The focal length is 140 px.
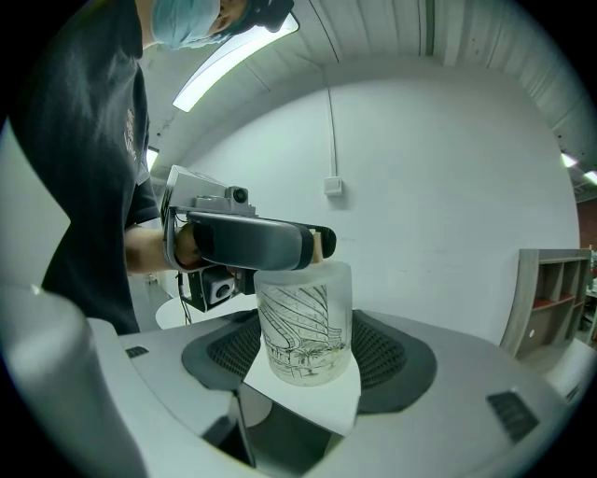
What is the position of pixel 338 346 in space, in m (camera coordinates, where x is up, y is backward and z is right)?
(-0.079, -0.086, 0.027)

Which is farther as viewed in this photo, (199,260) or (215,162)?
(215,162)

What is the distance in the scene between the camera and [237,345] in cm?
7.1

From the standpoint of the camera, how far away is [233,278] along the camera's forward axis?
0.444ft

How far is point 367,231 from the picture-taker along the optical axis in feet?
2.161

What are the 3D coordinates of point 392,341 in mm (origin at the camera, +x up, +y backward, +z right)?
(-54, -56, 48)

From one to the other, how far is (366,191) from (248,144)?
3.815 ft

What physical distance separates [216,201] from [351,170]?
0.757 m

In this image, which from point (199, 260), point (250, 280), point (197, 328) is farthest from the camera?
point (250, 280)

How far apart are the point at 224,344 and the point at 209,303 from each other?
77 mm

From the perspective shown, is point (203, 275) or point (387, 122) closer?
point (203, 275)

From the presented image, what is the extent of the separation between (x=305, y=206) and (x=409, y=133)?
74.3 cm

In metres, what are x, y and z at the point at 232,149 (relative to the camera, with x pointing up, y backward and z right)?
(0.940, -1.275, -0.726)

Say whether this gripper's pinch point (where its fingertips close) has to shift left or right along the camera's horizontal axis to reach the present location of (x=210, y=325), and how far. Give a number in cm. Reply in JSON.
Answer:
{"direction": "left", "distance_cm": 5.0}

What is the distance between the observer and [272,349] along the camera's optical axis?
0.088 meters

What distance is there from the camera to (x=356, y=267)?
0.675 m

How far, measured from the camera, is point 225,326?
0.073 metres

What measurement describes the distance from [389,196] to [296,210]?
1.729 ft

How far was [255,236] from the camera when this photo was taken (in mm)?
68

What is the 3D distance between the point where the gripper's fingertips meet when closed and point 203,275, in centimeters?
8.7

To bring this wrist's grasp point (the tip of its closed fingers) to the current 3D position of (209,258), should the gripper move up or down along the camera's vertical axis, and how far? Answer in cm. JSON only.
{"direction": "up", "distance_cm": 4.0}

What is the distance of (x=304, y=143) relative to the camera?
0.851m

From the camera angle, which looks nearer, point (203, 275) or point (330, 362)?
point (330, 362)

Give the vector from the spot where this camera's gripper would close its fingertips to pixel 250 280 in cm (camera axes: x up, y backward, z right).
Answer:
(0.6, -3.9, -4.8)

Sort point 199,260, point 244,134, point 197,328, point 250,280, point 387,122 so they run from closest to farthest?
1. point 197,328
2. point 199,260
3. point 250,280
4. point 387,122
5. point 244,134

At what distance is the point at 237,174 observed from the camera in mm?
1189

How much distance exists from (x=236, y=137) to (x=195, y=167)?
1113 mm
